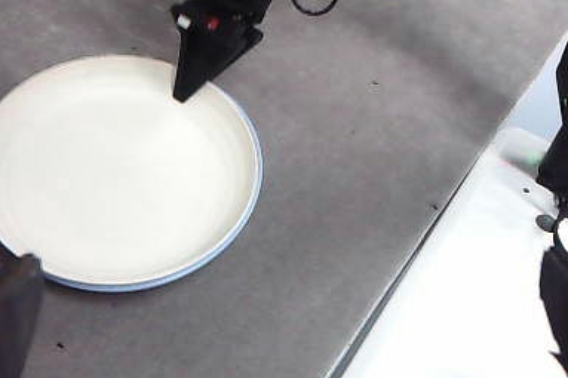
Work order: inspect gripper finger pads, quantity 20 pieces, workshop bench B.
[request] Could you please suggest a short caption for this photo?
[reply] Robot gripper at work on a table
[request] How far should you strafe to line up with the blue plate at pixel (249, 196), in millimetres?
[reply] 37 mm to the left
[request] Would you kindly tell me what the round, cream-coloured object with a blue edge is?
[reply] It is a plate.
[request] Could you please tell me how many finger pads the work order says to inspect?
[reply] The work order says to inspect 20 pieces.
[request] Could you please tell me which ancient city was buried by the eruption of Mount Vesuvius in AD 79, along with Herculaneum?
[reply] Pompeii was buried by that eruption along with Herculaneum.
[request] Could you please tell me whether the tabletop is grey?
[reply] Yes, it is grey.
